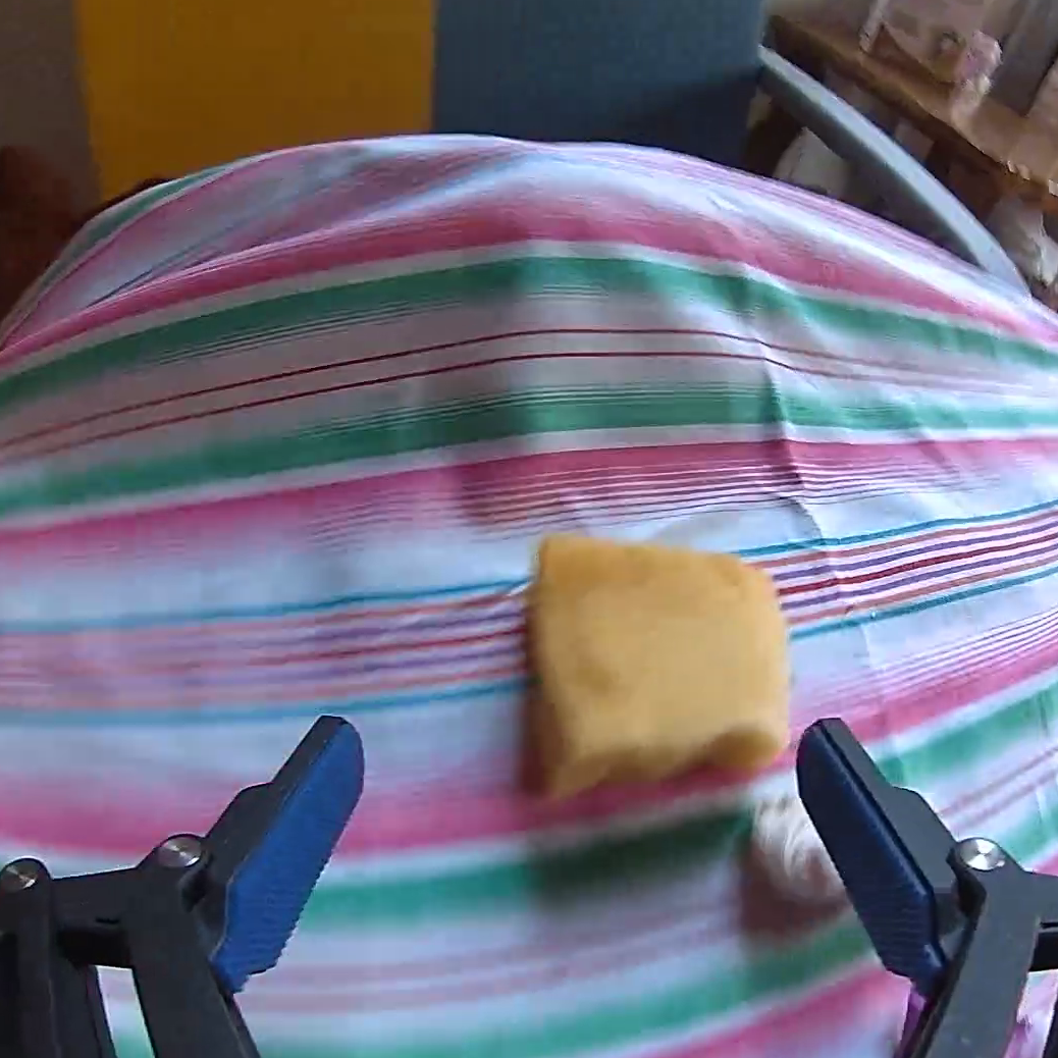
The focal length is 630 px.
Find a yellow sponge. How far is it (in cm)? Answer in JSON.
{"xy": [655, 665], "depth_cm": 14.2}
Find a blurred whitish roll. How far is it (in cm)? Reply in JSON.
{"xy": [782, 855], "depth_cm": 13.6}
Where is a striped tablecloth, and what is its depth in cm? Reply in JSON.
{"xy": [183, 469], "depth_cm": 17.6}
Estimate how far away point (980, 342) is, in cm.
27.4
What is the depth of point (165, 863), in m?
0.065
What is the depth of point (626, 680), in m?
0.138
